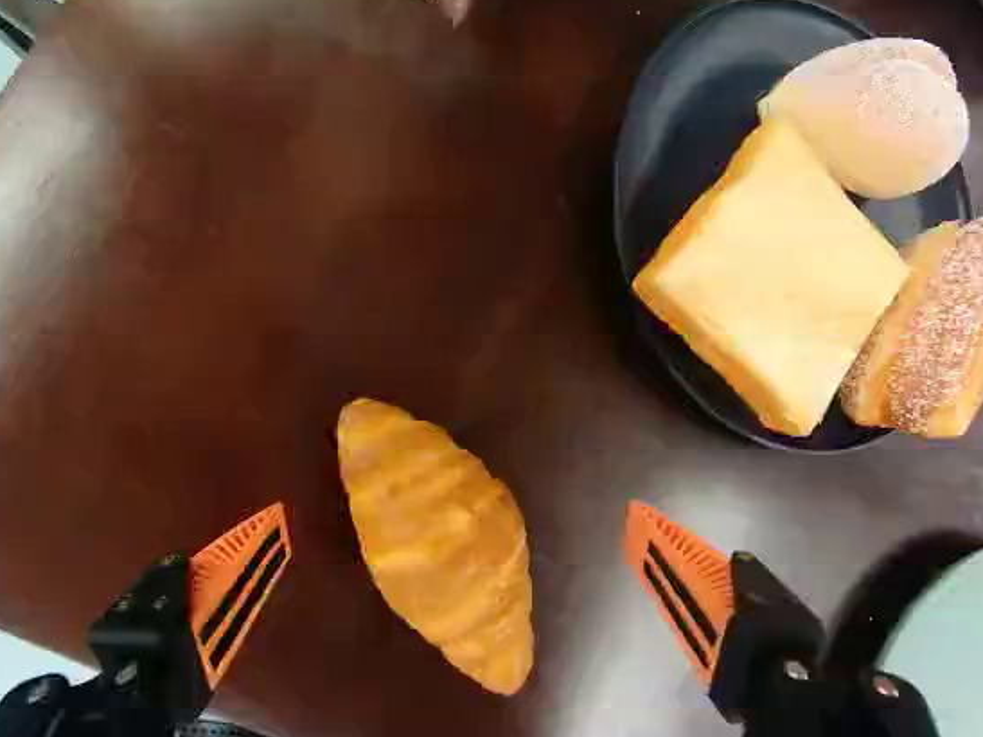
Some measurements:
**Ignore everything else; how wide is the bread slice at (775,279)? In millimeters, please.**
109 mm

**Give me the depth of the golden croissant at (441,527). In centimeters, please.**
Somewhere near 16.4 cm.

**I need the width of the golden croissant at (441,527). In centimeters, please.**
I'd put it at 6.5 cm.

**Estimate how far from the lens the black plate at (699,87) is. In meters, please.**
It's 0.226 m away.

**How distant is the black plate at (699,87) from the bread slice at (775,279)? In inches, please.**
Straight line: 4.6 in.

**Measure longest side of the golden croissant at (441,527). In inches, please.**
Best guess, 4.7 in.

